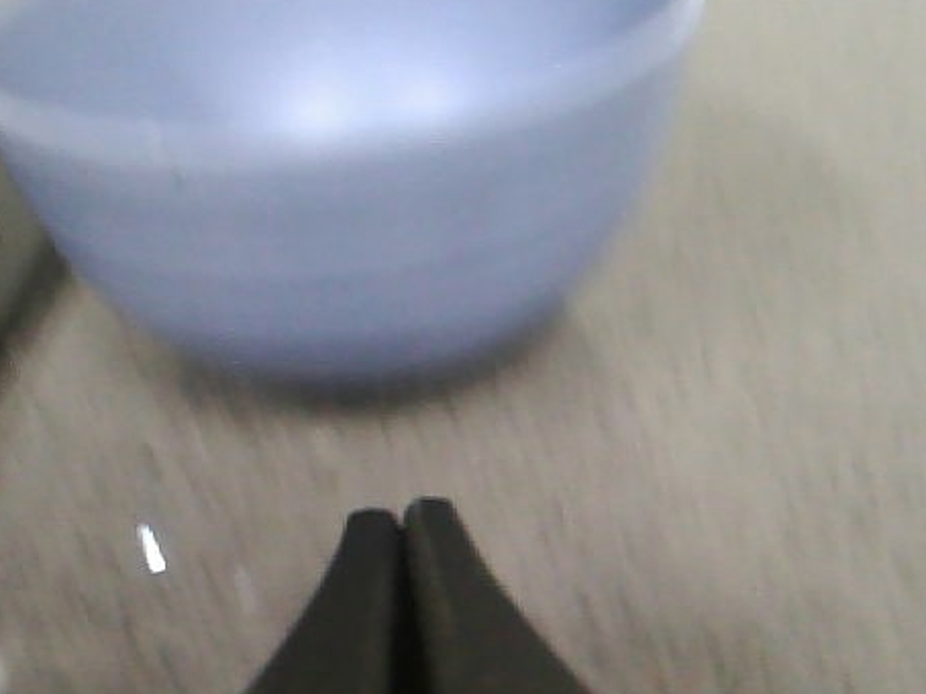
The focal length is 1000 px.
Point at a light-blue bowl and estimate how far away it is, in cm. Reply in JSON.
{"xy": [468, 135], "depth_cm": 14.4}
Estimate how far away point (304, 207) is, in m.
0.148
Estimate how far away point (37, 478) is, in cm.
20.5
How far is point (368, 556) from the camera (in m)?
0.099
